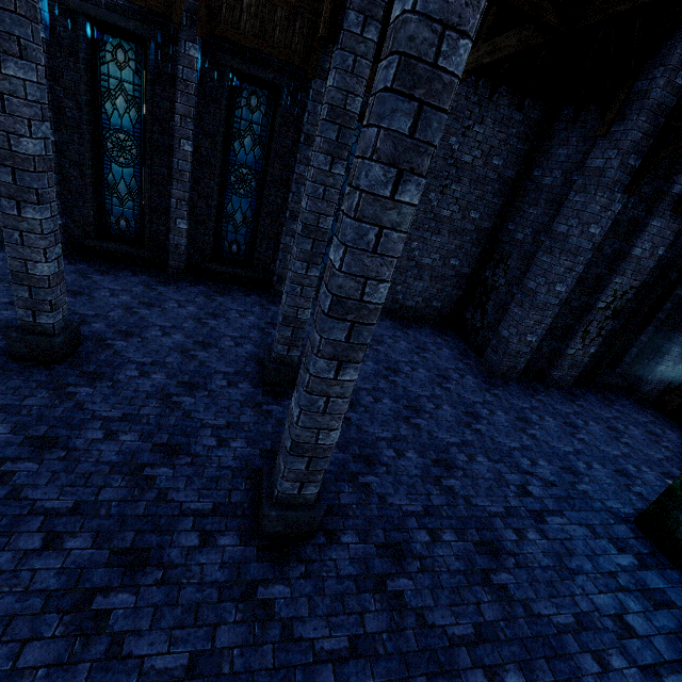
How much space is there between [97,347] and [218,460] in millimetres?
3517

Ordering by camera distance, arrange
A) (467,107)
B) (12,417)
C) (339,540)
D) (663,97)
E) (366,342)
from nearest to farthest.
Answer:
1. (366,342)
2. (339,540)
3. (12,417)
4. (663,97)
5. (467,107)

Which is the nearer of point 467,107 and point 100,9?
point 100,9

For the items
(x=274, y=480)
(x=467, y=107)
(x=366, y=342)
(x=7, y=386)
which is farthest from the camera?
(x=467, y=107)

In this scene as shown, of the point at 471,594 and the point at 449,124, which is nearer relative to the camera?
the point at 471,594

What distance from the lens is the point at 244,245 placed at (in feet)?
34.3

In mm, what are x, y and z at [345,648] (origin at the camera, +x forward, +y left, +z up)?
(3383, -48, -3050)

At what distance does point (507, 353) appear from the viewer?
376 inches

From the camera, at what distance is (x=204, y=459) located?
191 inches

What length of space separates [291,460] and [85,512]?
2433mm

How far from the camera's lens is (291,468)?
3695 mm

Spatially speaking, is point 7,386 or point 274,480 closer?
point 274,480

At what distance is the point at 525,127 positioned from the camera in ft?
32.2

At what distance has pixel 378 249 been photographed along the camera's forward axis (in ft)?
8.79

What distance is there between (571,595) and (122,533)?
568cm

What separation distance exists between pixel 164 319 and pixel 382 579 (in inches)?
268

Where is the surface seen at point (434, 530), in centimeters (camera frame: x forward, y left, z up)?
(486, -133, -269)

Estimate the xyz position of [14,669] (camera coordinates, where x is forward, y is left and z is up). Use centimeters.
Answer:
(269, 258, -259)

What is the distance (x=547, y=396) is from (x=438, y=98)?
382 inches

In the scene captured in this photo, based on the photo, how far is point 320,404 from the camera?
3.32 meters

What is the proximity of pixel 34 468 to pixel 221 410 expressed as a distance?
7.82ft

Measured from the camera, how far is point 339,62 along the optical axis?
452cm

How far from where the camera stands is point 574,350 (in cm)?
993
